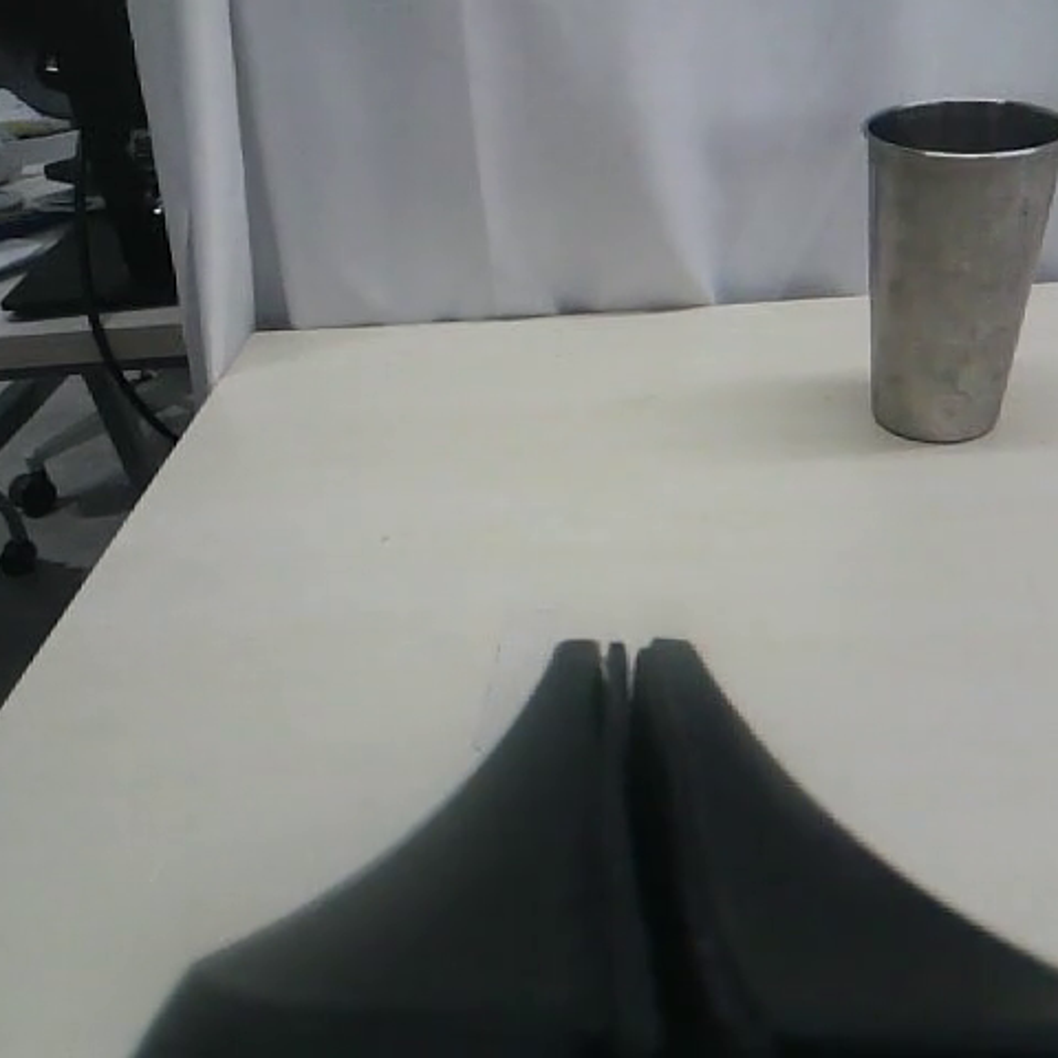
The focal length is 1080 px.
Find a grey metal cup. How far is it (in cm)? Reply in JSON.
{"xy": [964, 170], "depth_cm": 44.3}
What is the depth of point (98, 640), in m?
0.444
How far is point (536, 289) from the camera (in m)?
0.692
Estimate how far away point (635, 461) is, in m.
0.538
